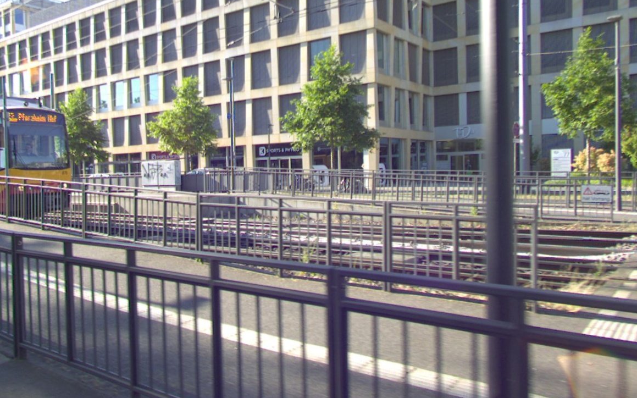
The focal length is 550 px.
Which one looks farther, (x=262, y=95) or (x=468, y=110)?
(x=468, y=110)

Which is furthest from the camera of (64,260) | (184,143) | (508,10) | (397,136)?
(397,136)

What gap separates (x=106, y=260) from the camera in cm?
757

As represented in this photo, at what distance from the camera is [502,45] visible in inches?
84.1

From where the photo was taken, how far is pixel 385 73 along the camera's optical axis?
41.5 m

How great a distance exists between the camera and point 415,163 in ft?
163

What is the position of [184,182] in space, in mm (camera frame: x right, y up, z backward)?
(-5975, 733, -23986)

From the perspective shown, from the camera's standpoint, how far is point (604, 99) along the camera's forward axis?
83.3 ft

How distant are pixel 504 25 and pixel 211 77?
4746 cm

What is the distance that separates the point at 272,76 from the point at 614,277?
38.3 m

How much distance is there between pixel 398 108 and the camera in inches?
1736

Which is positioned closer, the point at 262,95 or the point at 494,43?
the point at 494,43

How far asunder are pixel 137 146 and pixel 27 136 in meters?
40.4

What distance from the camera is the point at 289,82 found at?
43121 mm

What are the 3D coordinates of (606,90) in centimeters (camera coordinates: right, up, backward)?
(1236, 463, -2620)

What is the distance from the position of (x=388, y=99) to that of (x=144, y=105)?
24.7m

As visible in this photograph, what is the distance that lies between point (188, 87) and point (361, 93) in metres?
13.8

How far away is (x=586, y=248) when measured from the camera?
424 inches

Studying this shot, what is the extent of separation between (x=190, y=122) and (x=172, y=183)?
1570 cm

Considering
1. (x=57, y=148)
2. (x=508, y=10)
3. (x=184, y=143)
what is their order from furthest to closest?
(x=184, y=143) → (x=57, y=148) → (x=508, y=10)

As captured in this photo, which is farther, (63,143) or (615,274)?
(63,143)

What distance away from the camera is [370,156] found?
3956 centimetres

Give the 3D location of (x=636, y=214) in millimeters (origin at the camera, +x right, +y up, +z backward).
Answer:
(7455, -344, -14545)
